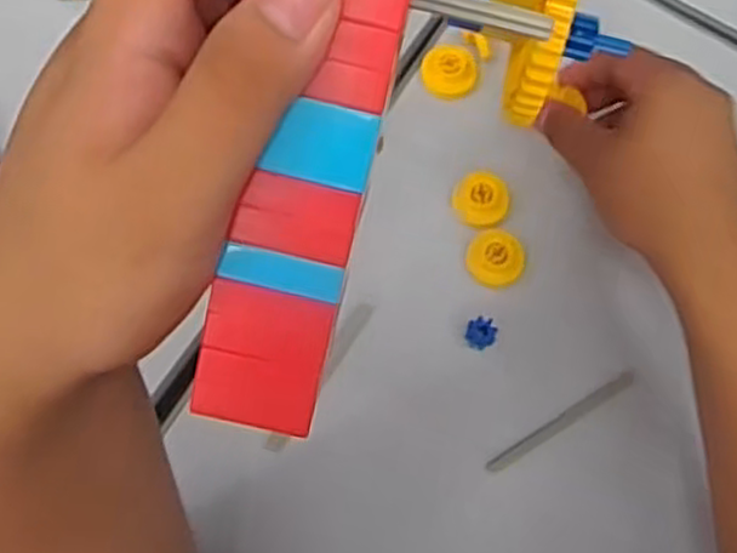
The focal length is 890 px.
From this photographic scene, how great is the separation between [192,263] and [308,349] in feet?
0.120

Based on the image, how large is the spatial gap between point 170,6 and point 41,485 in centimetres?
14.6

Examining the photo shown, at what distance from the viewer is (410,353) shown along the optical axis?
0.488m

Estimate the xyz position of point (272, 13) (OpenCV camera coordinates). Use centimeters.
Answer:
(-2.1, -5.7, 19.4)

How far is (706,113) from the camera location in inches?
15.83

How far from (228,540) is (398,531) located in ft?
0.291

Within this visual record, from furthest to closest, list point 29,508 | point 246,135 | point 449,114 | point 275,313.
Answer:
point 449,114, point 29,508, point 275,313, point 246,135

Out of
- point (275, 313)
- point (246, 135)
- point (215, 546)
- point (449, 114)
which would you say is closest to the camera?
point (246, 135)

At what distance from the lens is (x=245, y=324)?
0.224 meters

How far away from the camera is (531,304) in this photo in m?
0.493

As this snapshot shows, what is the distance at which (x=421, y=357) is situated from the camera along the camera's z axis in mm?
487

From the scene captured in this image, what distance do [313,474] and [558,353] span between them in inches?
5.89

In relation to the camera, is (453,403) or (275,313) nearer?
(275,313)

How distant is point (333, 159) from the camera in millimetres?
213

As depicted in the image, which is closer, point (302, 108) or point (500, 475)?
point (302, 108)

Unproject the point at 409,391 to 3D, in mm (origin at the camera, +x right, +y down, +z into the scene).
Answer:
(22, 63, 484)

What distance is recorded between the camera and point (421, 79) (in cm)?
52.7

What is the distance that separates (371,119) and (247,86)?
33mm

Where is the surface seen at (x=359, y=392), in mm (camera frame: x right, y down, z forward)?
(-5, 63, 484)

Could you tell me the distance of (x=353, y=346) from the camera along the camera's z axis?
19.24 inches

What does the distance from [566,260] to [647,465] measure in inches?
4.78

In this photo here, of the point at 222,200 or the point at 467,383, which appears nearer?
the point at 222,200

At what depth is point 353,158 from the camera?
0.701 feet
